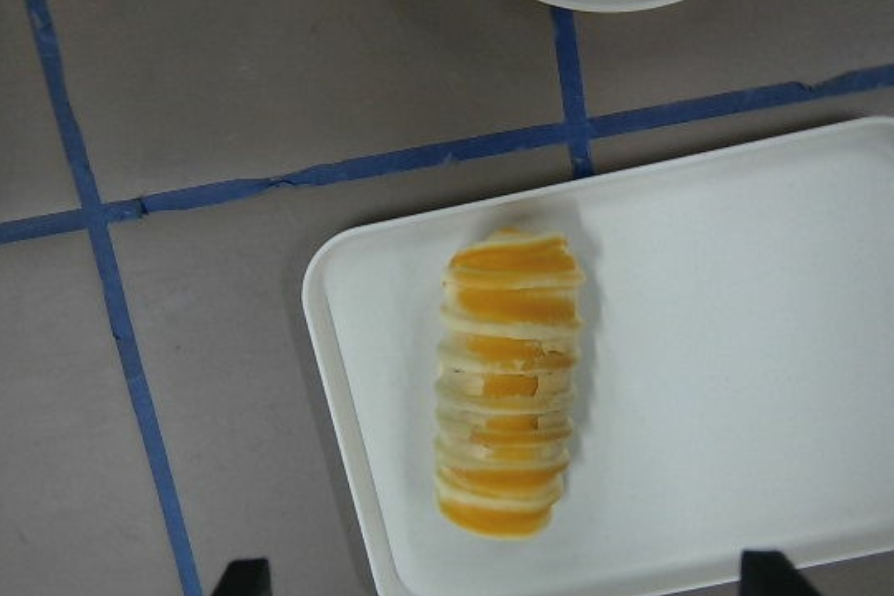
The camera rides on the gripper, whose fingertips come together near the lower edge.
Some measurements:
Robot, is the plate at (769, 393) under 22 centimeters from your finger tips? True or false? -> False.
